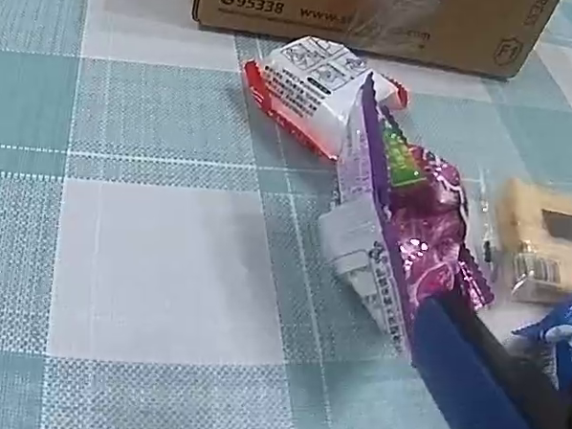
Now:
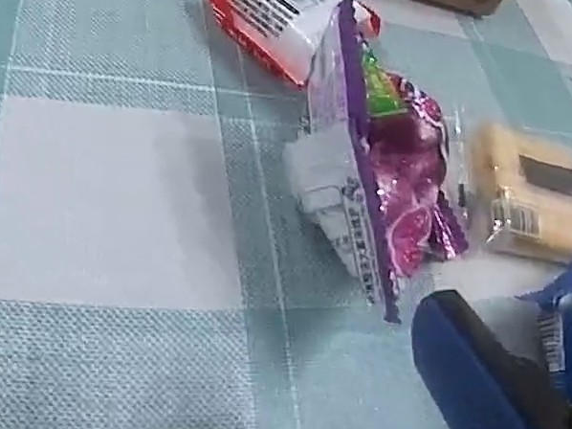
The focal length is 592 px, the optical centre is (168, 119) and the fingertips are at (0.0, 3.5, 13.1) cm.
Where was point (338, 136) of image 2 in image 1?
[365, 206]
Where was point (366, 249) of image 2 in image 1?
[393, 304]
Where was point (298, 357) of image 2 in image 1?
[335, 405]
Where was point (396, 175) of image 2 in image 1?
[419, 237]
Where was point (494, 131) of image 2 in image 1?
[517, 189]
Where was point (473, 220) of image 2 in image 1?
[499, 274]
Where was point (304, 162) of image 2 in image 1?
[336, 230]
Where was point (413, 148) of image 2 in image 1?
[434, 212]
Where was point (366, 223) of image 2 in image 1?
[392, 282]
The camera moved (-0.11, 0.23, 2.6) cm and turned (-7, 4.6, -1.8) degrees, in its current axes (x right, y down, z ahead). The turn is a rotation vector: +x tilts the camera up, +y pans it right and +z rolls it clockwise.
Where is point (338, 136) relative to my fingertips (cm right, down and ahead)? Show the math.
Same point in image 1: (365, 206)
Lens distortion: too large to triangulate
Depth: about 18.5 cm
Right of the camera: about 5.5 cm
Down from the camera: about 0.6 cm
Offset = (right, down, depth) - fingertips = (5.5, 0.6, 18.5) - (0.0, 3.5, 13.1) = (5.5, -2.9, 5.4) cm
Would the fingertips close on that exact spot? no
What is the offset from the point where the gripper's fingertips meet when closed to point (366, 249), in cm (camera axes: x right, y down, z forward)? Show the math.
Same point in image 1: (393, 304)
Lens distortion: too large to triangulate
Depth: about 17.6 cm
Right of the camera: about 6.2 cm
Down from the camera: about 4.1 cm
Offset = (right, down, depth) - fingertips = (6.2, 4.1, 17.6) - (0.0, 3.5, 13.1) = (6.2, 0.6, 4.5) cm
Would the fingertips close on that exact spot? no
